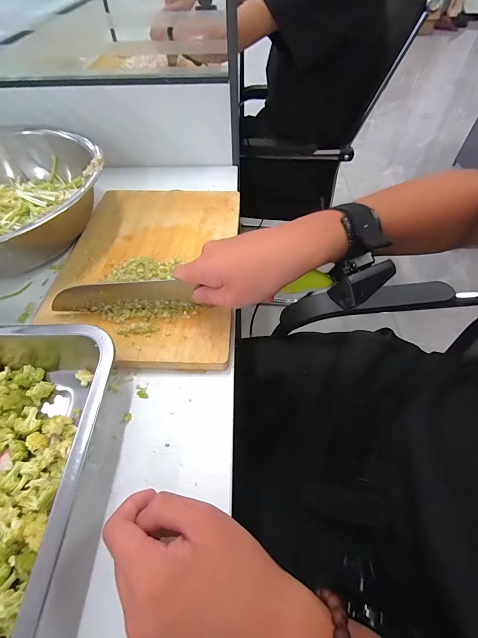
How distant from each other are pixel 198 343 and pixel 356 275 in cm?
17.0

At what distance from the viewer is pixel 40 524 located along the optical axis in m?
0.22

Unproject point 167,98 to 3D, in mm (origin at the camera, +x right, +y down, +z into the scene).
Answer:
(-117, -359, 488)

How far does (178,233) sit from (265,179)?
2.190 ft

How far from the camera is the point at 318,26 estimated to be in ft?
2.07

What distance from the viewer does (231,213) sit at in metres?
0.45

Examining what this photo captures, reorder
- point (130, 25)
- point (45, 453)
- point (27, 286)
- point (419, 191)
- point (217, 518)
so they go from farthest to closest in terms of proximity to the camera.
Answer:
point (130, 25) > point (27, 286) > point (419, 191) > point (45, 453) > point (217, 518)

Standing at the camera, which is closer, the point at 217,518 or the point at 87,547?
the point at 217,518

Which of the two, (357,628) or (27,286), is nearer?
(357,628)

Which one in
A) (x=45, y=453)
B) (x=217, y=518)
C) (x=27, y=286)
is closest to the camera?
(x=217, y=518)

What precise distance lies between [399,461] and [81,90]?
0.69 meters

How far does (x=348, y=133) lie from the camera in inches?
34.29

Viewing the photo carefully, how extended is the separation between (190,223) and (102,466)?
0.33m

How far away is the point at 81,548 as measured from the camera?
227mm

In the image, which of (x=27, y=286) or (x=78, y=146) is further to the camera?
(x=78, y=146)

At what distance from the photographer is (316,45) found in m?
0.67

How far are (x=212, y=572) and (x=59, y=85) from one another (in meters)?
0.65

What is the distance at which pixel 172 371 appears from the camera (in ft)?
1.02

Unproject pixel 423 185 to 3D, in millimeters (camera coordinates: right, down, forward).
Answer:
(182, -131, 296)

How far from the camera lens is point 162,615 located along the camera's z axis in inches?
6.47

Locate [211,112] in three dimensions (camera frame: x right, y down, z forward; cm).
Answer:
(-4.6, -34.7, 50.5)

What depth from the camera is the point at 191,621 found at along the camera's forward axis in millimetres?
167

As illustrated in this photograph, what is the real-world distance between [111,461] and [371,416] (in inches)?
12.76
